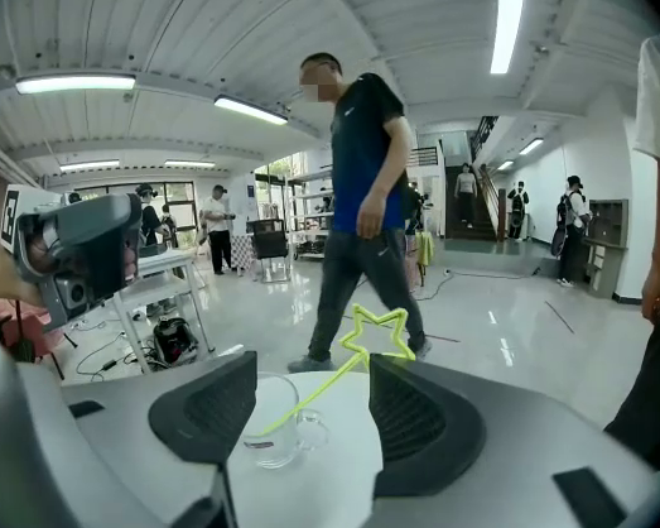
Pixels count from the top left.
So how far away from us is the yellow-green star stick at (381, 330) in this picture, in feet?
Around 5.5 ft.

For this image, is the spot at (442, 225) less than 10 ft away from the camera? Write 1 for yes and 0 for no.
0

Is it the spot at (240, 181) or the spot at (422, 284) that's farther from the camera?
Looks like the spot at (240, 181).

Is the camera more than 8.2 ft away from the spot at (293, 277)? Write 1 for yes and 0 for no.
1

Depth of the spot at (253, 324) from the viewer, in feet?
That's 5.8 ft.

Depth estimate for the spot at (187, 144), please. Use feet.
The camera is 9.9 ft from the spot at (187, 144).

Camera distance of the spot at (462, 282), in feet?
I'd say 8.3 ft.

